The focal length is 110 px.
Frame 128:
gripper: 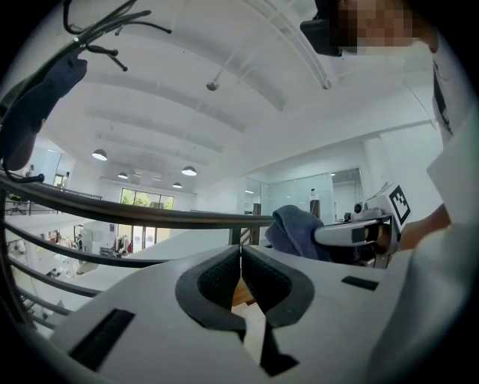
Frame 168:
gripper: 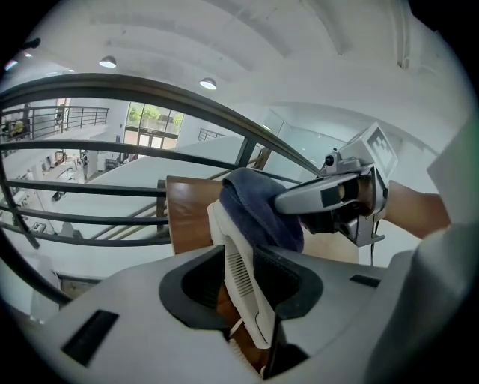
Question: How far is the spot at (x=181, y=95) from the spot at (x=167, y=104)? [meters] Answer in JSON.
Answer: {"estimate_m": 0.05}

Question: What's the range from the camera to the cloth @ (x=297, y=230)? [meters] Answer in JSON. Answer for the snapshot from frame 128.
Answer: {"estimate_m": 0.16}

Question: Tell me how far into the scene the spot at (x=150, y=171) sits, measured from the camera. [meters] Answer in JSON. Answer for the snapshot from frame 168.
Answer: {"estimate_m": 1.63}

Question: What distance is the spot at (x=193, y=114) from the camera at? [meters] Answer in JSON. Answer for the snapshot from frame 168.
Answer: {"estimate_m": 0.33}

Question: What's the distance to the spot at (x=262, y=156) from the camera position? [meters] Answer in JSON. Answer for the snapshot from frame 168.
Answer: {"estimate_m": 2.90}

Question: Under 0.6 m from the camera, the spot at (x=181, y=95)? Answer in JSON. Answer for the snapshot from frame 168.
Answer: {"estimate": true}

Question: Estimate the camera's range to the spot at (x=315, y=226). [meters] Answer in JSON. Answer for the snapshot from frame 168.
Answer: {"estimate_m": 0.16}

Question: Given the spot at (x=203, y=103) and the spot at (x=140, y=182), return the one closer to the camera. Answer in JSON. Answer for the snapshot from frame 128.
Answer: {"estimate": "spot at (x=203, y=103)"}

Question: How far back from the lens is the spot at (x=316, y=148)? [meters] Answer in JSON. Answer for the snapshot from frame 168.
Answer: {"estimate_m": 3.70}

